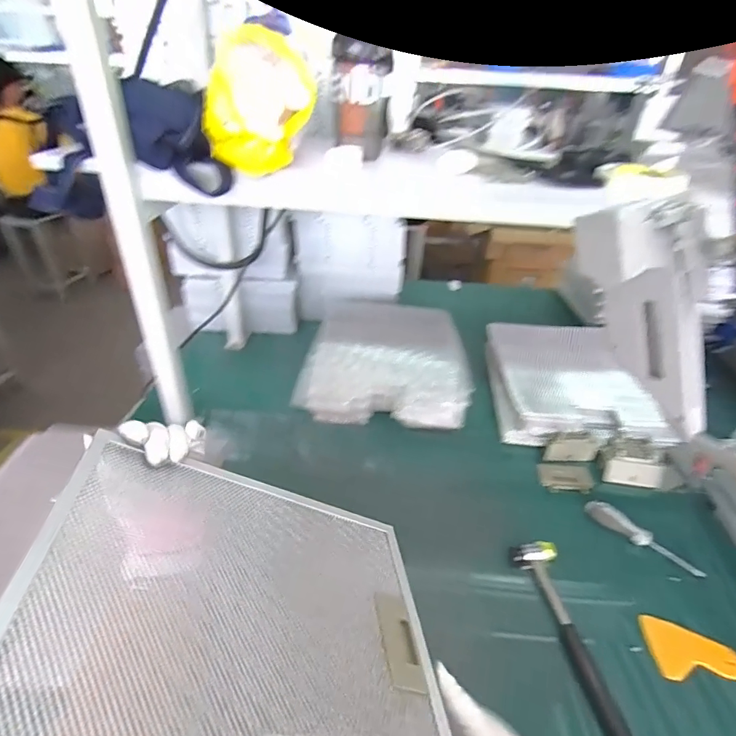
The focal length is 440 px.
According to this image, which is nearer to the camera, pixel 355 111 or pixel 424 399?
pixel 355 111

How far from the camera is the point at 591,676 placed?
1.652 ft

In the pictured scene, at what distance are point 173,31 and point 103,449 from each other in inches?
29.39

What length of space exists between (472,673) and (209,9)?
1430 mm

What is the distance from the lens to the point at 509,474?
104.3 cm

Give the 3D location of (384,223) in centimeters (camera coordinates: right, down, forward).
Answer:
(3.9, -33.1, 100.9)

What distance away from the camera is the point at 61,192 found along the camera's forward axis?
0.562 meters

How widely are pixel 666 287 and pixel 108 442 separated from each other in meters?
0.473

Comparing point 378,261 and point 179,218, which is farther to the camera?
point 378,261

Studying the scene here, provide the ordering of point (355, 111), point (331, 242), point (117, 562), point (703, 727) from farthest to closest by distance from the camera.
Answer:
point (331, 242) > point (703, 727) > point (355, 111) > point (117, 562)

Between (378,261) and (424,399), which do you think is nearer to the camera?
(424,399)

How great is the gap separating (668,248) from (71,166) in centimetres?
65.3

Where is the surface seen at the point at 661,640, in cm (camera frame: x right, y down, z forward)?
(36.2, 33.7, 54.3)

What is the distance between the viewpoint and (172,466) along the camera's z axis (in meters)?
0.411

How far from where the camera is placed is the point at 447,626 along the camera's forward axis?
1.083 metres

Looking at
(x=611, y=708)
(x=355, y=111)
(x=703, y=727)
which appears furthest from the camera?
(x=703, y=727)

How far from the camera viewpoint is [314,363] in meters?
0.819

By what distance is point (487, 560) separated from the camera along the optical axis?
107.4 centimetres

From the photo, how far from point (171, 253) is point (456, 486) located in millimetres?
859

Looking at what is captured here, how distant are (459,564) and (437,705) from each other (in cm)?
77.2

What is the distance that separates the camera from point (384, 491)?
3.703 feet

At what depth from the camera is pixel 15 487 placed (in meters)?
0.645

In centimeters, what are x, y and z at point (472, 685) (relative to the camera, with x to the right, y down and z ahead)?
(24.2, 73.8, 102.3)
